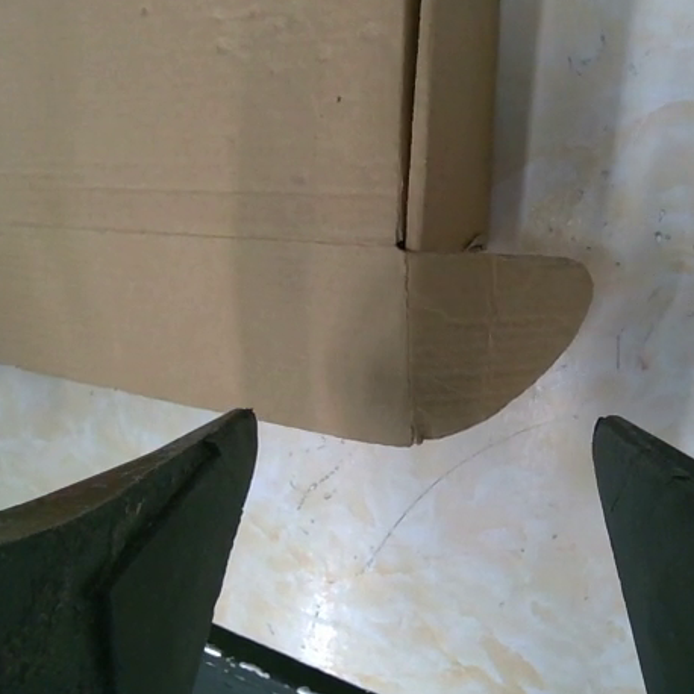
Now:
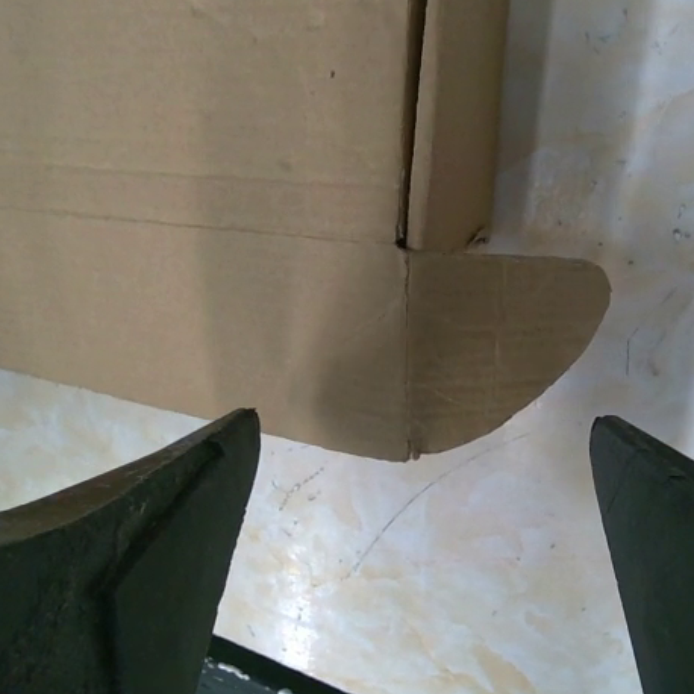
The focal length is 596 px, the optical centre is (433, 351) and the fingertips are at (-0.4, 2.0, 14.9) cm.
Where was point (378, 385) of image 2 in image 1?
[382, 375]
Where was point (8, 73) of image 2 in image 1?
[58, 109]
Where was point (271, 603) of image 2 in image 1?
[290, 601]
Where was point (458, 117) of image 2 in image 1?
[451, 134]
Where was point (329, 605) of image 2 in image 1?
[345, 601]
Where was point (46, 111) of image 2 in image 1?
[90, 140]
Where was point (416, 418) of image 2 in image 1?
[418, 406]
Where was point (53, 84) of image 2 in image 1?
[97, 117]
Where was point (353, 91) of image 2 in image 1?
[357, 113]
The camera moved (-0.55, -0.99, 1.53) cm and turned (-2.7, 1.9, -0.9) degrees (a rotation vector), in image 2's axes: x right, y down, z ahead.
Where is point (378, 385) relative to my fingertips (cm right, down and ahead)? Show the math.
Same point in image 1: (382, 375)
Lens distortion: small
Without the rotation = (382, 375) rotated by (2.7, -1.9, 0.9) degrees = (362, 346)
Shift in y = 346 - 385 = -39 px
Pixels from centre = 346 - 351 = -5 px
Depth = (focal length × move down - pixels from centre × move ahead) / shift = (596 × (-0.99) - (-5) × 1.53) / (-39) = (-590.04 - (-7.65)) / (-39) = -582.39 / (-39) = 14.9 cm
Right of the camera = (x - centre x) × depth / focal length = (378 - 433) × 14.9 / 596 = -1.4 cm
Down from the camera = (y - centre y) × depth / focal length = (385 - 351) × 14.9 / 596 = 0.9 cm
Offset = (right, down, depth) - fingertips = (-1.4, 0.9, 14.9) - (-0.4, 2.0, 14.9) = (-1.0, -1.1, 0.0) cm
Is that point where the fingertips would close? maybe
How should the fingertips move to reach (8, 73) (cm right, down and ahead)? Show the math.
Same point in image 1: (58, 109)
Lens distortion: small
Without the rotation = (58, 109) rotated by (2.7, -1.9, 0.9) degrees = (26, 63)
Shift in x = 26 - 8 = 18 px
Pixels from centre = 26 - 433 = -407 px
Depth = (focal length × move right - pixels from centre × move ahead) / shift = (596 × (-0.55) - (-407) × 1.53) / 18 = (-327.8 - (-622.71)) / 18 = 294.91 / 18 = 16.4 cm
Right of the camera ≈ -11.9 cm
Down from the camera ≈ -7.8 cm
Offset = (right, down, depth) - fingertips = (-11.9, -7.8, 16.4) - (-0.4, 2.0, 14.9) = (-11.5, -9.8, 1.5) cm
Is that point where the fingertips would close? no
